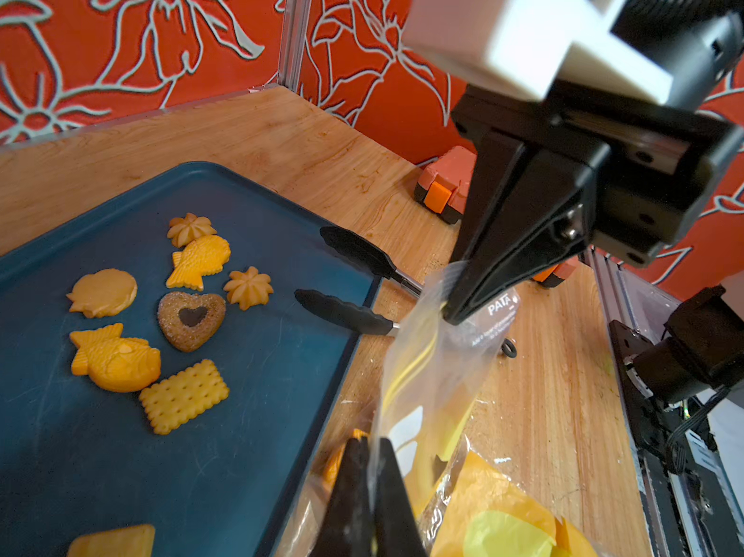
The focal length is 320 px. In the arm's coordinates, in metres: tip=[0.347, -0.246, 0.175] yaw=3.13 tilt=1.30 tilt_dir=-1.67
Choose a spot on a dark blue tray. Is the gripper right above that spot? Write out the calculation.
Dark blue tray: at (12, 466)
Going straight down, the gripper lands at: (297, 546)
Offset right in the image ≈ -0.163 m
Offset up in the image ≈ 0.026 m
Image right, in the arm's axes = (cos(yaw), sin(yaw)) = (cos(3.13), sin(3.13)) = (-1.000, 0.012)
Image up, in the arm's axes = (-sin(yaw), cos(yaw)) = (-0.012, -1.000)
Move = offset right · image right + offset up · image up = -0.163 · (-1.000, 0.012) + 0.026 · (-0.012, -1.000) = (0.163, -0.028) m
Goal = tip + move = (0.347, -0.246) + (0.163, -0.028) = (0.510, -0.274) m
Distance to move = √(0.163² + (-0.028)²) = 0.165 m
Lined up (within 0.02 m)? 0.165 ≥ 0.02, so no
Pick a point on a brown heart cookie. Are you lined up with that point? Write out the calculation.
Brown heart cookie: at (190, 318)
Going straight down, the gripper lands at: (297, 546)
Offset right in the image ≈ -0.109 m
Offset up in the image ≈ 0.129 m
Image right, in the arm's axes = (cos(yaw), sin(yaw)) = (cos(3.13), sin(3.13)) = (-1.000, 0.012)
Image up, in the arm's axes = (-sin(yaw), cos(yaw)) = (-0.012, -1.000)
Move = offset right · image right + offset up · image up = -0.109 · (-1.000, 0.012) + 0.129 · (-0.012, -1.000) = (0.107, -0.130) m
Goal = tip + move = (0.347, -0.246) + (0.107, -0.130) = (0.454, -0.376) m
Distance to move = √(0.107² + (-0.130)²) = 0.168 m
Lined up (within 0.02 m)? 0.168 ≥ 0.02, so no
